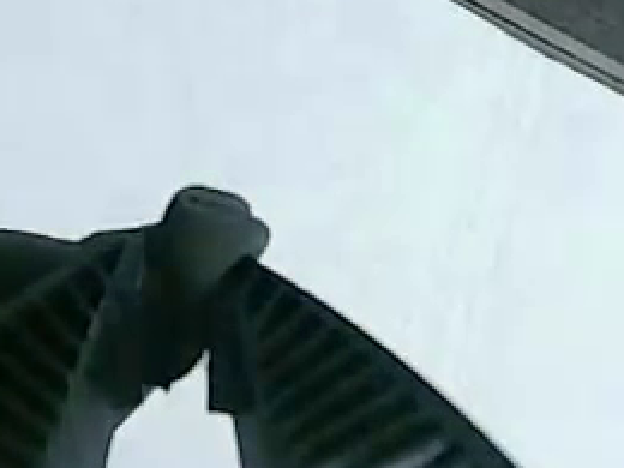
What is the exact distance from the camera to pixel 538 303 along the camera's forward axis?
0.330m

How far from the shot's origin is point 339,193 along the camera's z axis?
12.41 inches

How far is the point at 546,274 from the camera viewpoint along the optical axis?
0.334m

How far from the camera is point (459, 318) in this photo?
31.9cm

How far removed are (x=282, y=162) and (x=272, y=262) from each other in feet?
0.098

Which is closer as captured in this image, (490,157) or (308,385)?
(308,385)

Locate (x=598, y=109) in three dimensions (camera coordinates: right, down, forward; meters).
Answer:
(0.094, -0.041, 0.361)

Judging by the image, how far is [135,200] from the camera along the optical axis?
0.291 meters

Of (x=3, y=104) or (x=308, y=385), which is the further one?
(x=3, y=104)

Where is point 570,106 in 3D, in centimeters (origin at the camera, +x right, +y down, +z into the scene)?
(8.4, -4.2, 35.7)

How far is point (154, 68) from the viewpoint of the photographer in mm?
304

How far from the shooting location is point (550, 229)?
0.340 m

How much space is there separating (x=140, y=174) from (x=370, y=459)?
0.203m

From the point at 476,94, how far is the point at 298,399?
0.247 m

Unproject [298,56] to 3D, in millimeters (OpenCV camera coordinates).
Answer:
(-4, -53, 323)

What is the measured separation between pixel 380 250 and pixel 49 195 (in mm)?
96

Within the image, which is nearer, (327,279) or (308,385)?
(308,385)

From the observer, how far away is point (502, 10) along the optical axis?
1.239 metres

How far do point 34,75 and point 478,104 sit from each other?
0.139 metres

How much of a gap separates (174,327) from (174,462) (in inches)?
5.84

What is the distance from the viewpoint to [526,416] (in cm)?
31.8
